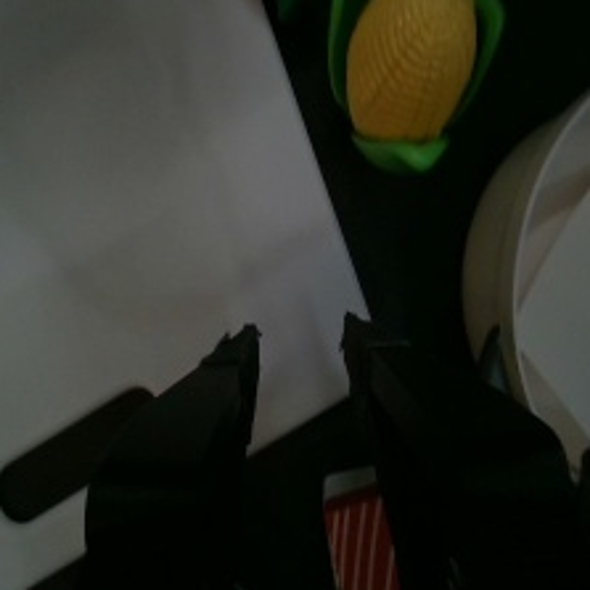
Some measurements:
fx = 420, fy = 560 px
How far into the scene is the surface at 263,46, counting from the camera (cm)? 17.2
Where in the image do you see the corn, and how far from the camera (in cm)? 414,46, 10.4 cm
How far into the scene is the surface at 93,427, counting from the camera (cm)? 17.7
Give the pixel coordinates of a white bowl. 564,247
